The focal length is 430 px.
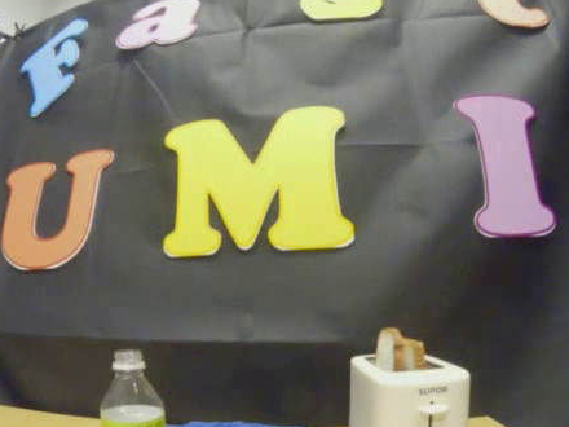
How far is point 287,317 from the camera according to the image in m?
0.679

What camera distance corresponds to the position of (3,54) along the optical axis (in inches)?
47.72

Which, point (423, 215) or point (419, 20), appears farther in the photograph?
point (419, 20)

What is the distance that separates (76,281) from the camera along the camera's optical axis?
0.799 m

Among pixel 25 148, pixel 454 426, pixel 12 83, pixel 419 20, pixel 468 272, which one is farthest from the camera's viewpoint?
pixel 12 83

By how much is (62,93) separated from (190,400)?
38.90 inches

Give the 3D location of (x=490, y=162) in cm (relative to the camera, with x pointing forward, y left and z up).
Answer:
(64.4, -34.4, 11.5)

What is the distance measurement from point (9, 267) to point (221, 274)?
577 millimetres

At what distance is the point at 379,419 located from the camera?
0.411m

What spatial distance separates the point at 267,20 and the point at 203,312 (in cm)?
80.1

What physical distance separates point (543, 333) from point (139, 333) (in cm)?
73.2

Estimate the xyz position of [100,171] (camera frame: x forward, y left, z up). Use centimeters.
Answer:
(89.1, 41.6, 12.7)

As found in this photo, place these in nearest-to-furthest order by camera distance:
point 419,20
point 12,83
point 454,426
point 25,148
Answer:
point 454,426 < point 419,20 < point 25,148 < point 12,83

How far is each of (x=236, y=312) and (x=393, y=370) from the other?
0.314 m

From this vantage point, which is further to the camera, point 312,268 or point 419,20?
point 419,20

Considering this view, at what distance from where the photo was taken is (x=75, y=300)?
0.783 metres

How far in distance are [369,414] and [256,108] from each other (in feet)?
2.218

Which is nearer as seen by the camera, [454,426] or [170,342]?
[454,426]

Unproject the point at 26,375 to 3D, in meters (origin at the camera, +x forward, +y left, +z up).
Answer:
(0.760, 0.605, -0.388)

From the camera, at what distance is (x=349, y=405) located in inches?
24.65

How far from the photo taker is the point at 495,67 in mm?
742

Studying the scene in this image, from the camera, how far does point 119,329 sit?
73.8 cm

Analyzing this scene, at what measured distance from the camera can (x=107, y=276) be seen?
0.786 m
